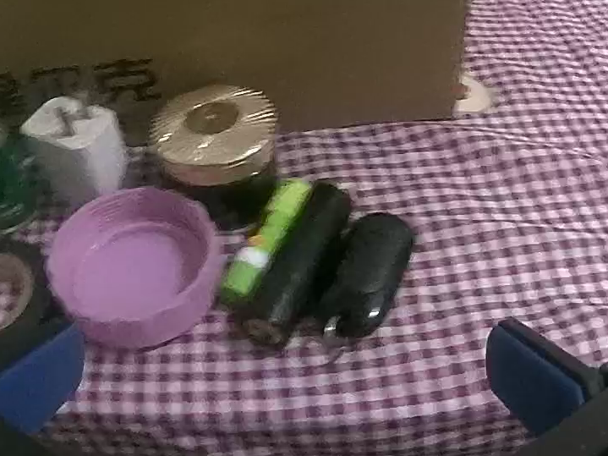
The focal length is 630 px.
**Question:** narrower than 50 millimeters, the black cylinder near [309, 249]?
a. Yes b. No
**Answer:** a

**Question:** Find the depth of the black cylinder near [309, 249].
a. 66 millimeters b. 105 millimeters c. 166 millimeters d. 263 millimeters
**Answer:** d

